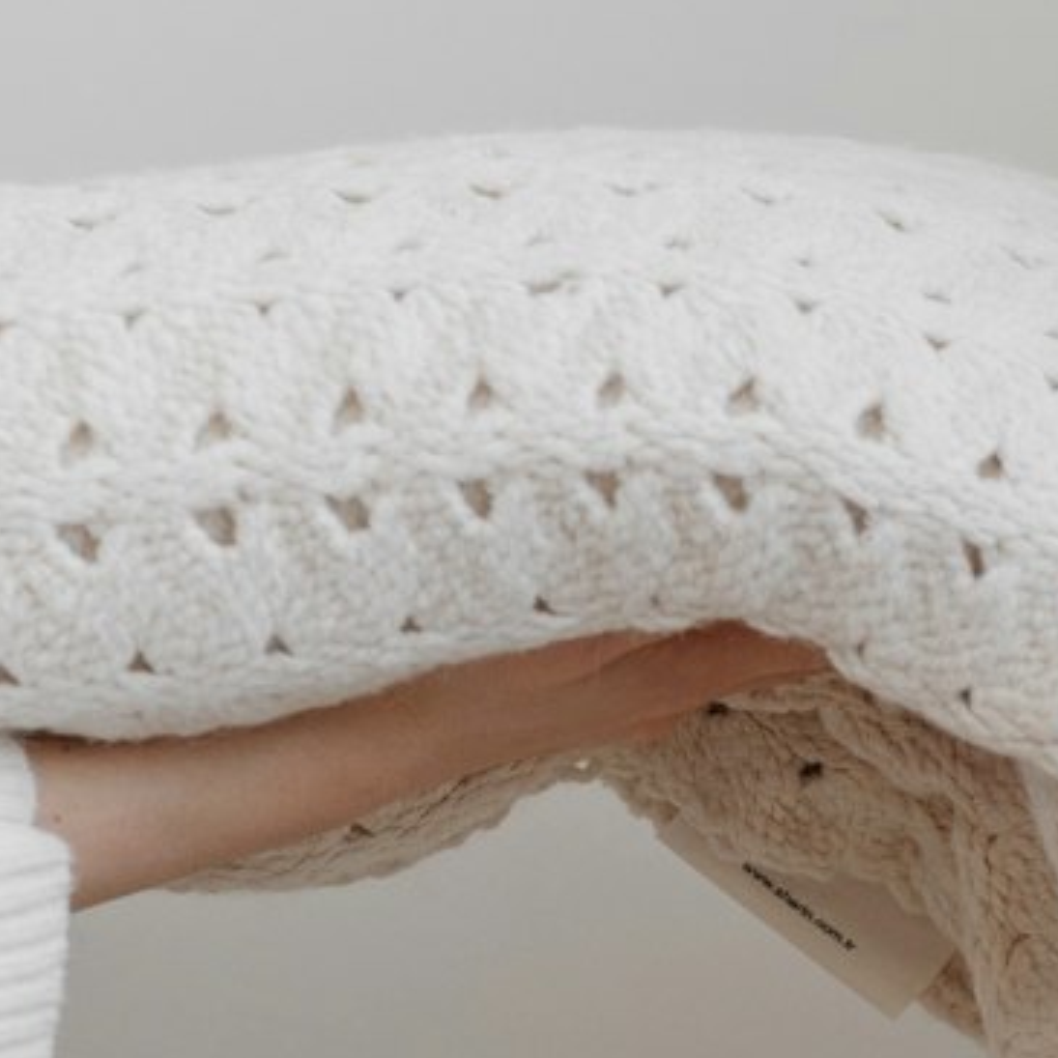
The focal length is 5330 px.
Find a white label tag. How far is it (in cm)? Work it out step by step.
Pixel: (830, 920)
Endpoints: (662, 833), (934, 978)
Apparent size = sqrt((934 - 662)^2 + (978 - 833)^2) = 308 px
Real size ≈ 7.1 cm
Depth = focal length * real size / apparent size = 5330 * 7.1 / 308 = 122.9 cm
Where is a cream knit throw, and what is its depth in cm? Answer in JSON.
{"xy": [601, 450], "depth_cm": 105.5}
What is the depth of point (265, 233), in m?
1.077
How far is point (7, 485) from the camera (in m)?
1.049
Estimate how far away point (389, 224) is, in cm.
107.8
